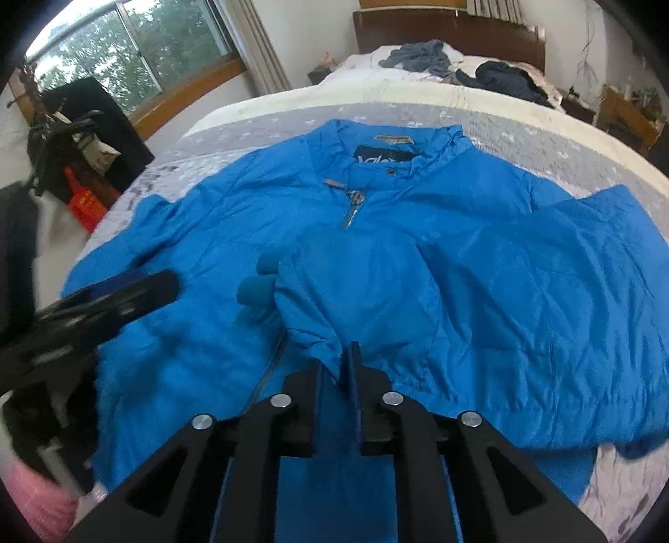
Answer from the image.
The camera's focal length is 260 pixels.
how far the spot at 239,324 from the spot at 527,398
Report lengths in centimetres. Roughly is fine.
20 centimetres
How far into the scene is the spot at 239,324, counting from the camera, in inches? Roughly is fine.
Around 7 inches.
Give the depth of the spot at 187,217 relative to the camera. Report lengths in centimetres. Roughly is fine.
Depth: 25 centimetres.
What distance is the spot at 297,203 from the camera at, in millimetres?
Depth: 238 millimetres.
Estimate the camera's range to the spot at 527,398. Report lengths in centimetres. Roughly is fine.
10 centimetres.
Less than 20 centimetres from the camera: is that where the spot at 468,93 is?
no
